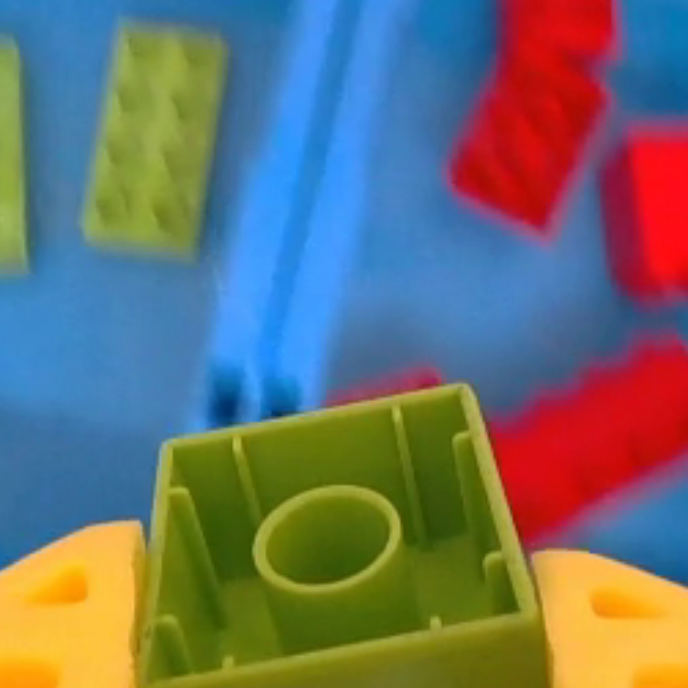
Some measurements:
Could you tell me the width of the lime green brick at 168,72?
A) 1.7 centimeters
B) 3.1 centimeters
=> B
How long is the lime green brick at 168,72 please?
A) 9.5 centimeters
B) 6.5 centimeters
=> B
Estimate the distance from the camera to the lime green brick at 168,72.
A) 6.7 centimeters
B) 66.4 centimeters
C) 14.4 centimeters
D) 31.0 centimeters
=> D
